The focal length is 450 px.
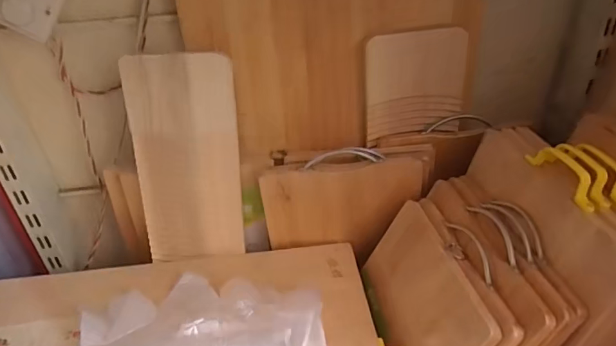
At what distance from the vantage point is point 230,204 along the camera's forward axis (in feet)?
2.389

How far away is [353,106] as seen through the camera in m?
0.743

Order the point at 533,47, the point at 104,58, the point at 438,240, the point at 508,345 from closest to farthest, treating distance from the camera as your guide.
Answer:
the point at 508,345
the point at 438,240
the point at 104,58
the point at 533,47

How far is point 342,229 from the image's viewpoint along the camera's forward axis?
2.477 ft

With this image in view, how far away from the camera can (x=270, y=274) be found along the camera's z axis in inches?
27.01

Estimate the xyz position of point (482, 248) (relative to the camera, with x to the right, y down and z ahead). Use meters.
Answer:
(0.225, 0.097, 0.571)

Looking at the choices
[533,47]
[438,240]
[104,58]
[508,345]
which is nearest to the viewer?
[508,345]

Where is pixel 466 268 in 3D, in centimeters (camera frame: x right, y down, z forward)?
(20.2, 12.2, 56.5)

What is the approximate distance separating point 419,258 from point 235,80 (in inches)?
15.21

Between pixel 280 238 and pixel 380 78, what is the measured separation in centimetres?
31.2

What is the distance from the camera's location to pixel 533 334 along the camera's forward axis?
0.481m

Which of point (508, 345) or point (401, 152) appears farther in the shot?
point (401, 152)

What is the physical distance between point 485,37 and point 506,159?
0.926 ft

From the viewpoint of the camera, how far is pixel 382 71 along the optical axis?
0.706 m

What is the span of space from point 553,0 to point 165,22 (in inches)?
24.34

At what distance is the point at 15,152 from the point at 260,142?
38.8 centimetres

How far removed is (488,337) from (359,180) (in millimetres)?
297

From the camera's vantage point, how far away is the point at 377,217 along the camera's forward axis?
0.740 metres

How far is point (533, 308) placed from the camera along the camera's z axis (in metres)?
0.489

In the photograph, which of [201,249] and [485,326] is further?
[201,249]

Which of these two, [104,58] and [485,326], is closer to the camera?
[485,326]

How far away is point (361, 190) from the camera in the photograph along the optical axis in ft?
2.348

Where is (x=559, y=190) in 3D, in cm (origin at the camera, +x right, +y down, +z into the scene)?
(30.5, 2.1, 53.7)
